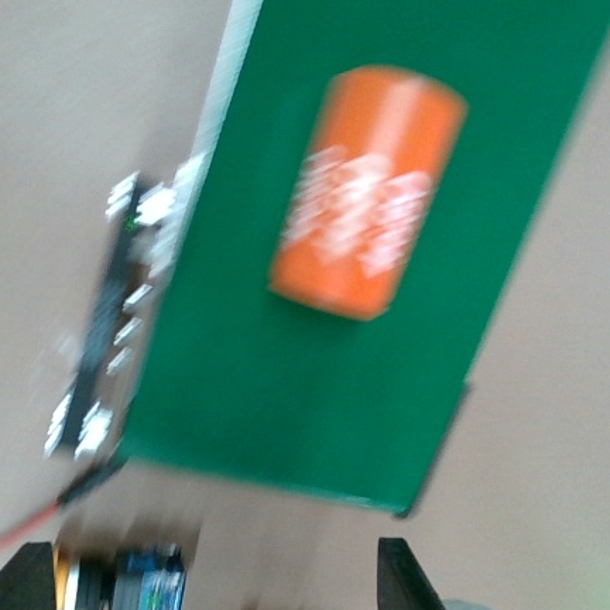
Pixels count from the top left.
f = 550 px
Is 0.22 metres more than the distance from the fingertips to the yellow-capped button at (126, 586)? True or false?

True

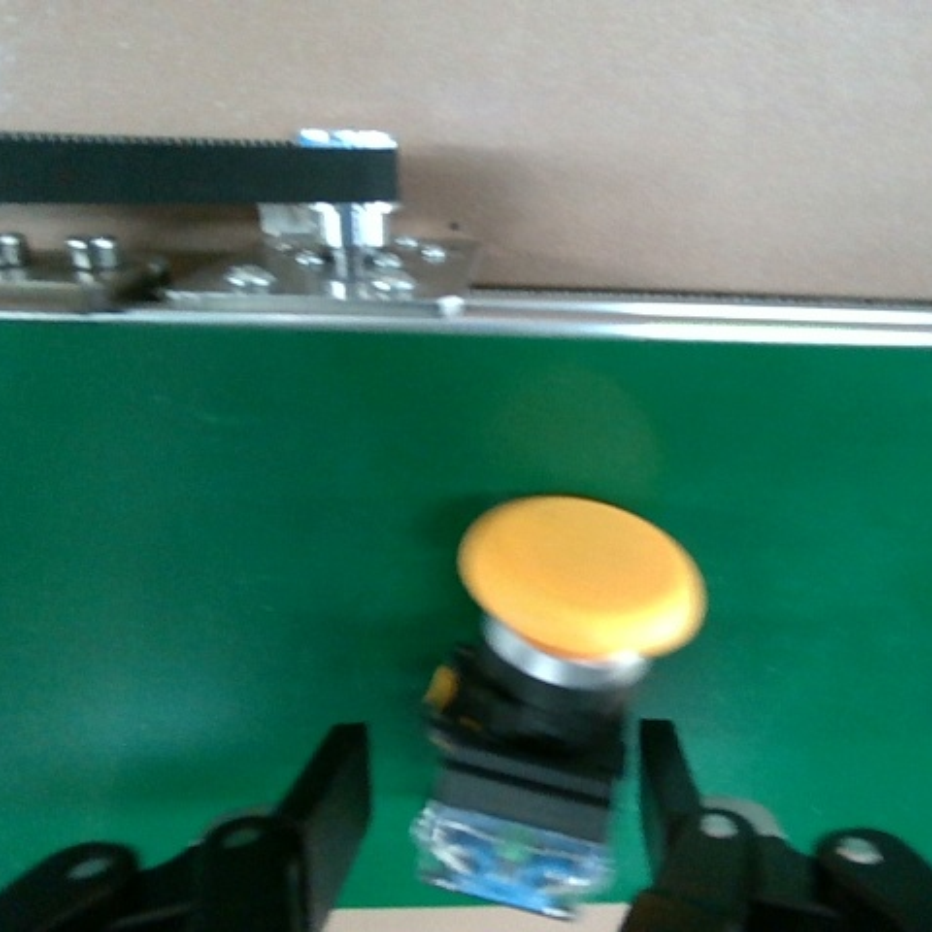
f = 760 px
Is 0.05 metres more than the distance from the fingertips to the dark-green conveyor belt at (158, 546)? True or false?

False

